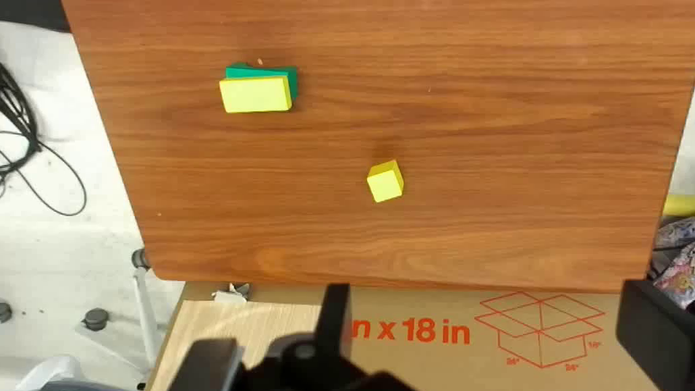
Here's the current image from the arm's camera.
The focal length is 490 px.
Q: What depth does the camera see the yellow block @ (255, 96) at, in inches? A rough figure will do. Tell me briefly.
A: The yellow block @ (255, 96) is at a depth of 18 in.
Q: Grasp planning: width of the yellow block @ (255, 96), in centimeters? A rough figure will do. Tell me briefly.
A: In reality, the yellow block @ (255, 96) is 3 cm wide.
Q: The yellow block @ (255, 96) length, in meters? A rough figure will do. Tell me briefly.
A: In real life, the yellow block @ (255, 96) is about 0.06 m long.
